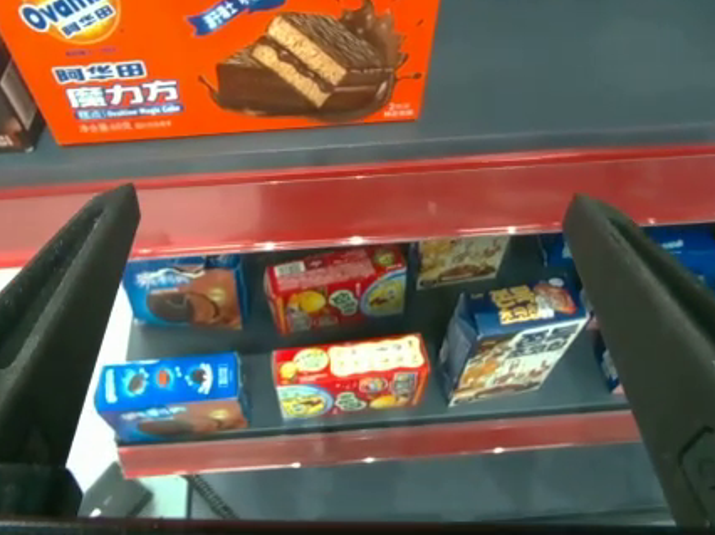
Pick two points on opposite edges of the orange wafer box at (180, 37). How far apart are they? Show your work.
Real span ≈ 15.3 cm
Endpoints: (4, 37), (432, 37)
Span in the image = 432 - 4 = 428 px
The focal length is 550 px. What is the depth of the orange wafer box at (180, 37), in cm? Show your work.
Depth = focal length · real span / span in the image = 550 · 15.3 / 428 = 19.7 cm
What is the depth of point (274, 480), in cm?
84.3
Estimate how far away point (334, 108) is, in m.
0.226
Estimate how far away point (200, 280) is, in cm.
54.0
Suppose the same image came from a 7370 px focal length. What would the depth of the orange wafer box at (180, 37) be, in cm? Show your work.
Depth = focal length · real span / span in the image = 7370 · 15.3 / 428 = 263.5 cm
